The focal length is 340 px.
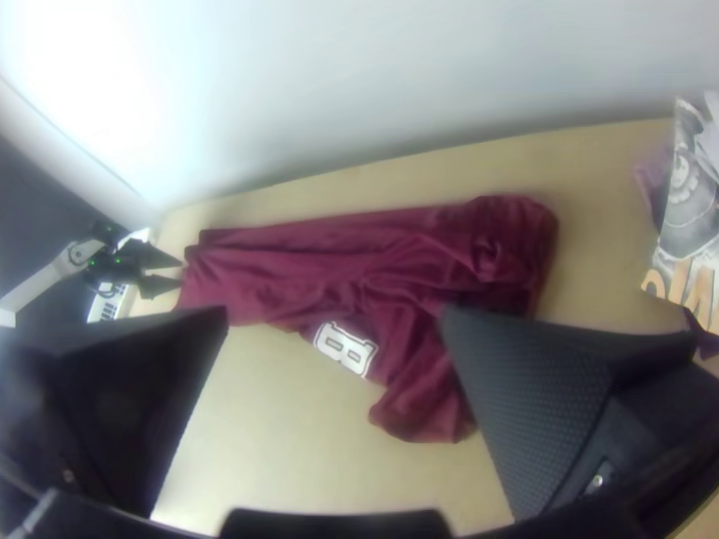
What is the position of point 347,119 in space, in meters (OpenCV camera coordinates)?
(-0.021, -0.279, 0.595)

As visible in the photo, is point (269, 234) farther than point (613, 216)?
Yes

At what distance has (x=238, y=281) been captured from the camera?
55.2 cm

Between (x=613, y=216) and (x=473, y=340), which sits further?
(x=613, y=216)

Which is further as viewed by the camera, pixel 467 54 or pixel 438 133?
pixel 438 133

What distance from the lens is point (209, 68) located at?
513 millimetres

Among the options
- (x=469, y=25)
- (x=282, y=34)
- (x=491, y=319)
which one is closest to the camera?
(x=491, y=319)

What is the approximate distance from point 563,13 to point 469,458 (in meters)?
0.55

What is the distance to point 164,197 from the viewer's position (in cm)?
105.4

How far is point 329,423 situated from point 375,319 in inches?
5.41

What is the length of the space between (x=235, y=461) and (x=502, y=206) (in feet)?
1.59

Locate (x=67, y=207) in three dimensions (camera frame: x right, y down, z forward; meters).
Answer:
(-1.448, -0.262, 1.226)

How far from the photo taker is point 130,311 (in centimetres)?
73.4

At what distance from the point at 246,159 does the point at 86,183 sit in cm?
98.0

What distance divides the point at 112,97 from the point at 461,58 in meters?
0.80

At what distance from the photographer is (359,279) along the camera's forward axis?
431 mm

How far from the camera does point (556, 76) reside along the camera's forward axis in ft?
1.33

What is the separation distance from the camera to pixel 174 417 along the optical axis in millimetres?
74

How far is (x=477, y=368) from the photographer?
90 millimetres

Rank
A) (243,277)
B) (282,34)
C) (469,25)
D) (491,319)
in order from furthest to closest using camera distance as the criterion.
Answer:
(243,277)
(282,34)
(469,25)
(491,319)

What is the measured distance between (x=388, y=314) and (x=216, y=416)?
312mm

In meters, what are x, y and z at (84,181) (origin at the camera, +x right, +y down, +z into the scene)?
(-1.190, -0.347, 1.096)

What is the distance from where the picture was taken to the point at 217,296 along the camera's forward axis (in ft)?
1.88
